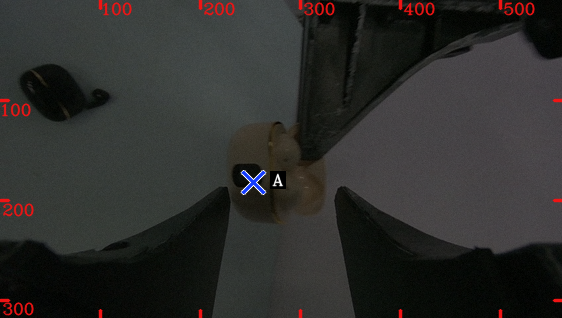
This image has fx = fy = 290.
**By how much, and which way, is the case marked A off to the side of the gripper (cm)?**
1.4 centimeters to the left

